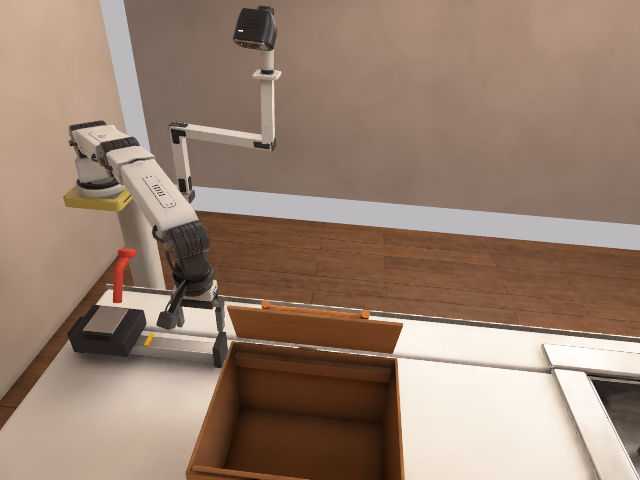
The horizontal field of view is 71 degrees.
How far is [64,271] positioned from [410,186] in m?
2.271

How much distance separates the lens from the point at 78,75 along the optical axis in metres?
2.148

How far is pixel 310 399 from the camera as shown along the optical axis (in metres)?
0.784

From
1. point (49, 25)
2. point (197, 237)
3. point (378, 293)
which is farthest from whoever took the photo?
point (378, 293)

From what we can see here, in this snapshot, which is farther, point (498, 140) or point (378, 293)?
point (498, 140)

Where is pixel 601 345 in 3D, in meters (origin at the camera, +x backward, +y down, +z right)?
(-1.002, 0.237, 0.633)

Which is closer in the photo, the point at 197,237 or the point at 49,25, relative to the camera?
the point at 197,237

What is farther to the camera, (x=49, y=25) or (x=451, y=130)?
(x=451, y=130)

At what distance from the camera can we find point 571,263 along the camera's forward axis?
9.265ft

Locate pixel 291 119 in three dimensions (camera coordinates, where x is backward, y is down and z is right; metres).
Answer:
(-3.078, -0.832, -0.197)

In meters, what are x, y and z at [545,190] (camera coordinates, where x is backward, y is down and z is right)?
(-3.187, -0.354, 1.613)

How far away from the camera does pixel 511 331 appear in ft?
3.366

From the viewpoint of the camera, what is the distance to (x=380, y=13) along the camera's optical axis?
2662 millimetres

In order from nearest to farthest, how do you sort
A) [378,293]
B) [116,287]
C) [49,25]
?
[116,287]
[49,25]
[378,293]

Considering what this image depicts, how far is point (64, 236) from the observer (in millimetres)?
2155

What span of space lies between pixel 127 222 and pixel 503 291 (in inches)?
80.69

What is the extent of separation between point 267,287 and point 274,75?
5.286ft

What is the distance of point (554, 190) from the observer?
3.180m

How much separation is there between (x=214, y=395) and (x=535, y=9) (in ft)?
9.341

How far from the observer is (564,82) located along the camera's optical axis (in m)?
2.776

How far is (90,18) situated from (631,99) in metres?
3.150

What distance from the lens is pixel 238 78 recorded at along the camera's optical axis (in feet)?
9.702

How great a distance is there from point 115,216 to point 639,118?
3.315 m
